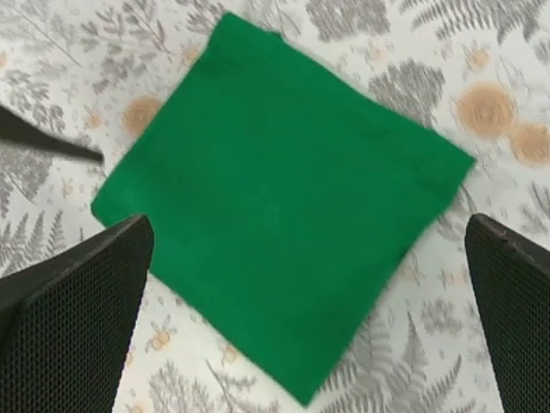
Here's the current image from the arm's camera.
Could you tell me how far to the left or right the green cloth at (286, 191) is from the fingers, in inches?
left 0.7 inches
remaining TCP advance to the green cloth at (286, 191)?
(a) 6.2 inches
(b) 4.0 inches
(a)
